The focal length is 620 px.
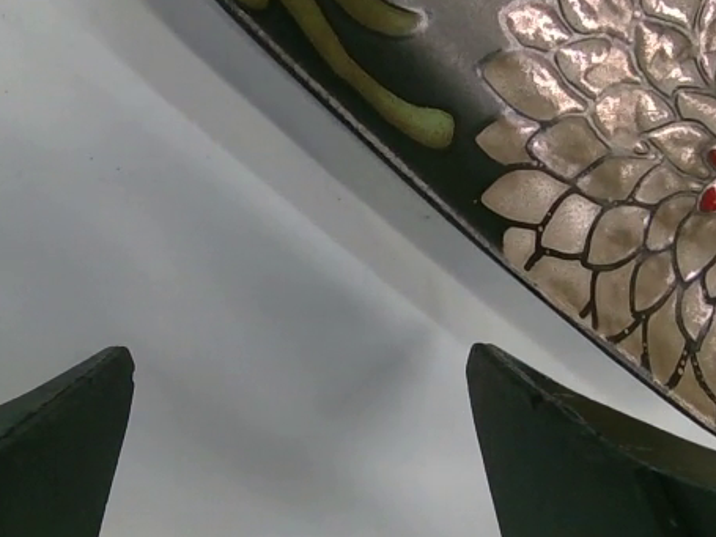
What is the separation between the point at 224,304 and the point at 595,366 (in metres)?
0.106

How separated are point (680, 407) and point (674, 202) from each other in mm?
49

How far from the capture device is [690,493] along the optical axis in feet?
0.214

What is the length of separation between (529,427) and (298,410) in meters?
0.082

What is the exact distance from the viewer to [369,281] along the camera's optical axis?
164mm

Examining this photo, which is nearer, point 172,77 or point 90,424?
point 90,424

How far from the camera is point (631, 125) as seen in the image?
0.473ft

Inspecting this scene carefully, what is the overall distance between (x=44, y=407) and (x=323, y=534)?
0.392ft

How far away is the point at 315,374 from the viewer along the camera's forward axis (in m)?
0.173

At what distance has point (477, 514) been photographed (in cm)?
19.5

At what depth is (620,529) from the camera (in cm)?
7.9

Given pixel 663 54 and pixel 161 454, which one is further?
pixel 161 454

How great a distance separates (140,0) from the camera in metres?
0.135

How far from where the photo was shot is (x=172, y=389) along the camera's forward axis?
171 millimetres

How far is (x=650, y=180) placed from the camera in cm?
14.8

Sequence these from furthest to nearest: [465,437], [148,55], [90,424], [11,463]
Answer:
1. [465,437]
2. [148,55]
3. [90,424]
4. [11,463]

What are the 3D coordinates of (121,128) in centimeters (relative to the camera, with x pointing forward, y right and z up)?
(14.5, -5.7, 3.4)

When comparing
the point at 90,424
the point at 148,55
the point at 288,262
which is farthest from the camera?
the point at 288,262

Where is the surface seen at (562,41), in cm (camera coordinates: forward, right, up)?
(13.7, 4.3, 4.8)

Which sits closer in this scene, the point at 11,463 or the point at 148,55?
the point at 11,463

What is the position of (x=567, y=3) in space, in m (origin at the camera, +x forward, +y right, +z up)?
(0.135, 0.044, 0.056)

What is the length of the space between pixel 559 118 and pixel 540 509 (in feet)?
0.273

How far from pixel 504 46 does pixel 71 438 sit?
0.118m
